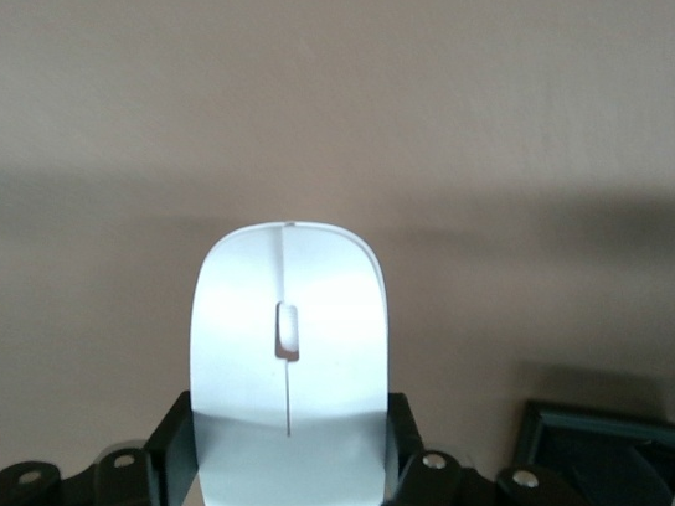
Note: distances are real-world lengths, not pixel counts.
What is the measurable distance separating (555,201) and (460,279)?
0.053m

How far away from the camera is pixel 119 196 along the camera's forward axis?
20.8 cm

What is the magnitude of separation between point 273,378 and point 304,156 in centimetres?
10.5

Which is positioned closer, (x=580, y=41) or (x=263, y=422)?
(x=263, y=422)

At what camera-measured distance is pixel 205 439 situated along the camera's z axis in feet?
0.462

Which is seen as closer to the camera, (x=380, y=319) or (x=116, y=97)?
(x=380, y=319)

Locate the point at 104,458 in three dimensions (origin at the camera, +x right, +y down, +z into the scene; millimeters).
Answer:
(-57, 50, 115)

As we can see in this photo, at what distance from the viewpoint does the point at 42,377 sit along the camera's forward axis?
0.726 ft

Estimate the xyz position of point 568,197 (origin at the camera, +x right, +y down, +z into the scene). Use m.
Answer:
(0.101, -0.024, 0.213)

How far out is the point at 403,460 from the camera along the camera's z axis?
0.122 meters

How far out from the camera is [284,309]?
0.133 m

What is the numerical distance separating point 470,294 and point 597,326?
0.201ft

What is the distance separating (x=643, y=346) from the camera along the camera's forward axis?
22.6 centimetres

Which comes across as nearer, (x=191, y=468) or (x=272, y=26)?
(x=191, y=468)

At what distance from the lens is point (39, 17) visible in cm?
19.5

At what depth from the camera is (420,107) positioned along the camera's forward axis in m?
0.205

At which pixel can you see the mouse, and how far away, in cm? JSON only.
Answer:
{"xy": [289, 371], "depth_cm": 13.5}

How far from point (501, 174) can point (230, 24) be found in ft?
0.432
